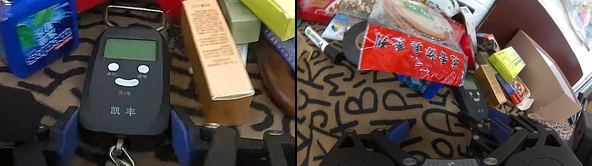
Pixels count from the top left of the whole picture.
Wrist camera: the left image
how wide the black hand scale near (124, 82) is?
Answer: Around 4.1 centimetres across.
What's the distance to the black hand scale near (124, 82) from the camera position?
Answer: Maybe 14.1 centimetres.
